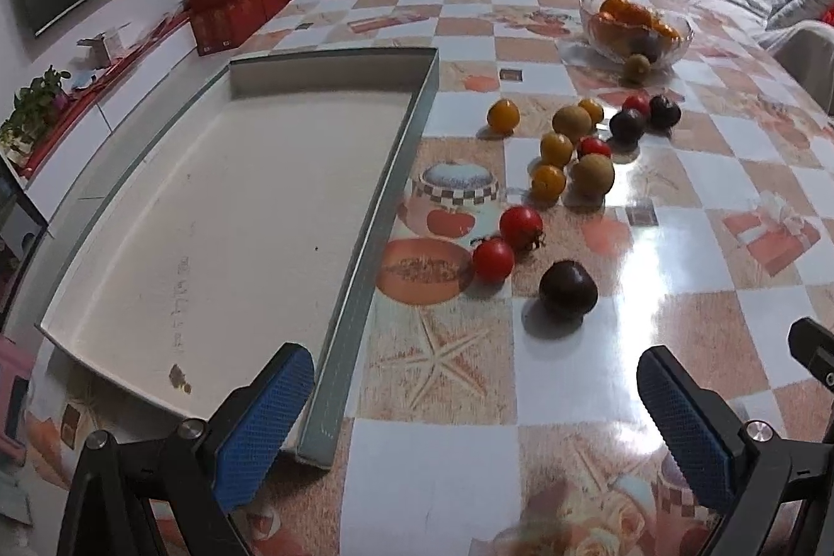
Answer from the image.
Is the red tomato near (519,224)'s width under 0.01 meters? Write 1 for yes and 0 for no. 0
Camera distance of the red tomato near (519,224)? 0.191 meters
